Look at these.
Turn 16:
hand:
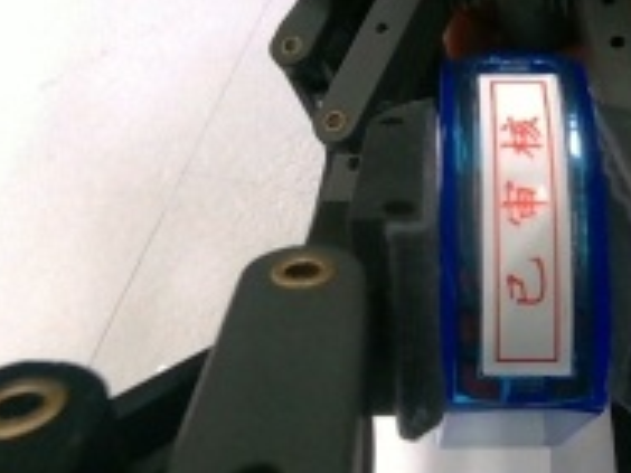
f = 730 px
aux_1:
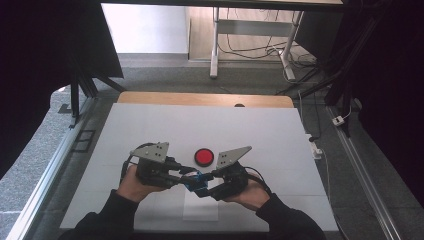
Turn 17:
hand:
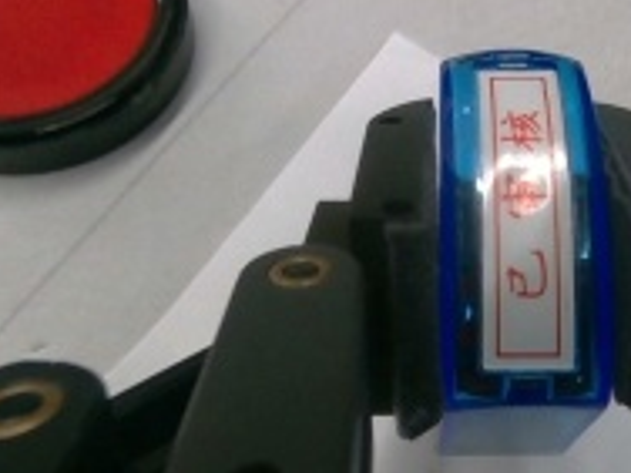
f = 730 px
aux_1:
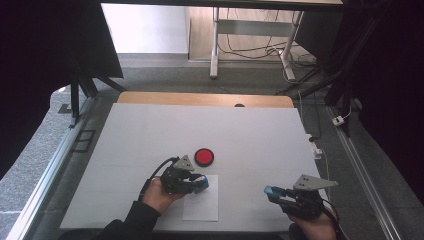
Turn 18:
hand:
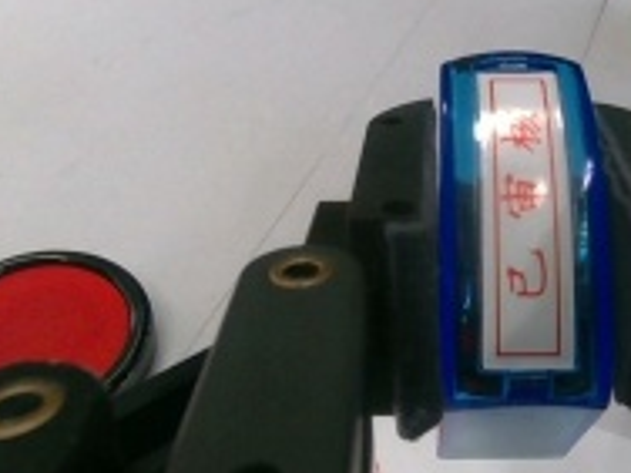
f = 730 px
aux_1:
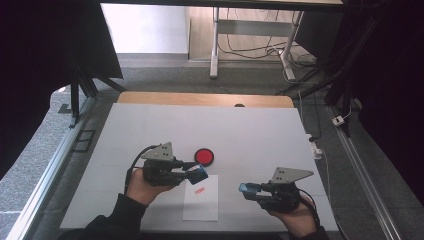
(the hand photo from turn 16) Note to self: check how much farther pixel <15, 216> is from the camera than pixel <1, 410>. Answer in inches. 11 inches
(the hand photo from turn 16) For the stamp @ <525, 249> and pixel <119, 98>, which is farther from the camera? pixel <119, 98>
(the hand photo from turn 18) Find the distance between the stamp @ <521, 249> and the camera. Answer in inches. 4 inches
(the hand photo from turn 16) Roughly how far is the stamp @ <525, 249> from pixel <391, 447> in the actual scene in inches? 7 inches
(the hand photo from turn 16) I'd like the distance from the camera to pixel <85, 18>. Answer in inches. 18 inches
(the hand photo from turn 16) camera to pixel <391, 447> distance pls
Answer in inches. 10 inches
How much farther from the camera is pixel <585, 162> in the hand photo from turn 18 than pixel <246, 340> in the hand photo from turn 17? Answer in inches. 1 inch
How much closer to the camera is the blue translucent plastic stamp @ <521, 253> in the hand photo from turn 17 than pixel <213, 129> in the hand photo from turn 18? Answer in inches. 10 inches
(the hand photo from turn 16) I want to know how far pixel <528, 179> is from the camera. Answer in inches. 4 inches
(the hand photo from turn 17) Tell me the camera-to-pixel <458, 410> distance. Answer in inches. 4 inches
